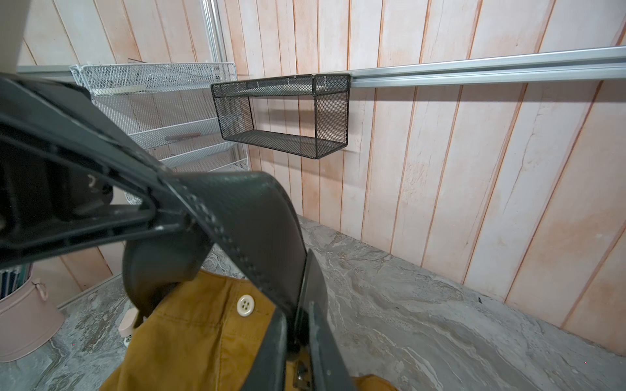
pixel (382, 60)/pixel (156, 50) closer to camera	pixel (382, 60)
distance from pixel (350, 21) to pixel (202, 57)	46.8 centimeters
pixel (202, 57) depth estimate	66.6 centimeters
